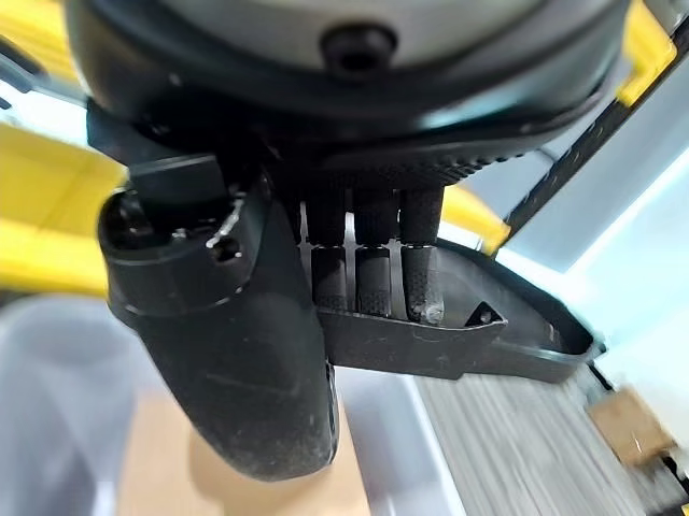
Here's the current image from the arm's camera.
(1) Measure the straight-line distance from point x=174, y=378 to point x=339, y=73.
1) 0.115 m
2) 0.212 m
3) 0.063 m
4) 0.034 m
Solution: 3) 0.063 m
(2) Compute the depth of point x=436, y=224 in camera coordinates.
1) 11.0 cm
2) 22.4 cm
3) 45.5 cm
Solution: 1) 11.0 cm
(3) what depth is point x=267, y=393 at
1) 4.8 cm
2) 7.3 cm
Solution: 2) 7.3 cm
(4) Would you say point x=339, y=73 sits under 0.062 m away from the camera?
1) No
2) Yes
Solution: 2) Yes
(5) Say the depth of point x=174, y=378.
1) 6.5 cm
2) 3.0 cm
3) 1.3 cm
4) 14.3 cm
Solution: 1) 6.5 cm
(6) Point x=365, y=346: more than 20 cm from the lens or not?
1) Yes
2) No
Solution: 2) No
